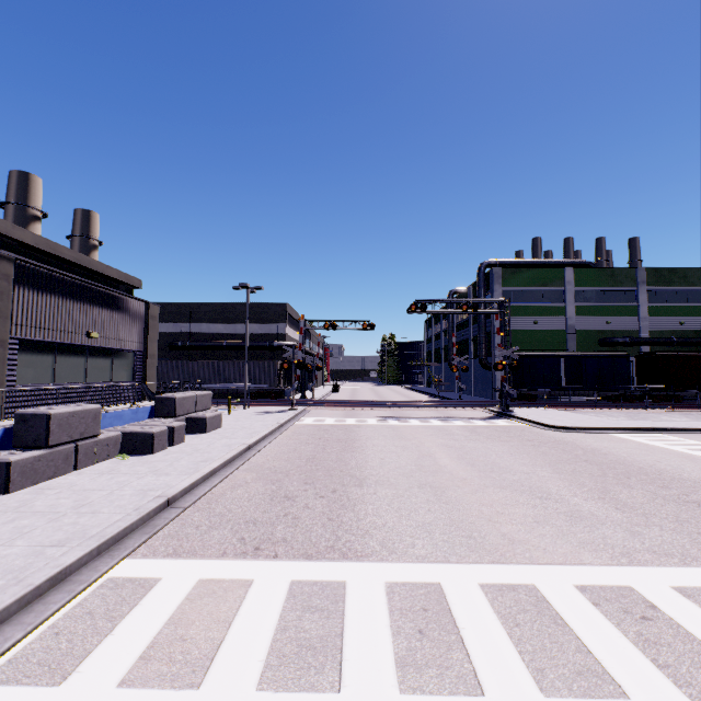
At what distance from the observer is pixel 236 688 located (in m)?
3.48

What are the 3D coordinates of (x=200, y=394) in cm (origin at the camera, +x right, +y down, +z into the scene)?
(-779, 231, 1827)

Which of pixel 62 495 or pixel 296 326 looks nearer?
pixel 62 495

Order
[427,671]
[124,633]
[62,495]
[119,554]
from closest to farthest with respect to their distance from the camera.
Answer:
[427,671], [124,633], [119,554], [62,495]

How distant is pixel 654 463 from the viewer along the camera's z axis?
40.8 ft

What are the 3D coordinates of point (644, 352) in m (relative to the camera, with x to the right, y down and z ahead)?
(30.42, 0.17, 36.25)

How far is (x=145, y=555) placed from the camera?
599 cm

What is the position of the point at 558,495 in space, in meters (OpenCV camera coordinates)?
(5.39, 3.77, 9.10)

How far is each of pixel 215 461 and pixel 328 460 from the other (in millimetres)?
3817

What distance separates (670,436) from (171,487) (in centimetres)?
2295

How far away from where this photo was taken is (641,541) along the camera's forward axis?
6609 millimetres

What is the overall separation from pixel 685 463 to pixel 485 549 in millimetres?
11316

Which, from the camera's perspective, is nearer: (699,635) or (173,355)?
(699,635)

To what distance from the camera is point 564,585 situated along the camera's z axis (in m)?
5.22

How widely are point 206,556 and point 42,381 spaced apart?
1066 cm

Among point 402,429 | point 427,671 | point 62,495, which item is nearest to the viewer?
point 427,671

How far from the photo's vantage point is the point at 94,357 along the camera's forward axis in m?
14.7

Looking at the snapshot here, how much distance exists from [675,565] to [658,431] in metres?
17.7

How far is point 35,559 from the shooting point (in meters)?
5.37

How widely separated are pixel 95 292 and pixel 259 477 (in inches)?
422

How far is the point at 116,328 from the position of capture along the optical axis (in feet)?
51.9

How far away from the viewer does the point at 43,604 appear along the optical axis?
4625 millimetres

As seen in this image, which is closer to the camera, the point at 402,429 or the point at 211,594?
the point at 211,594
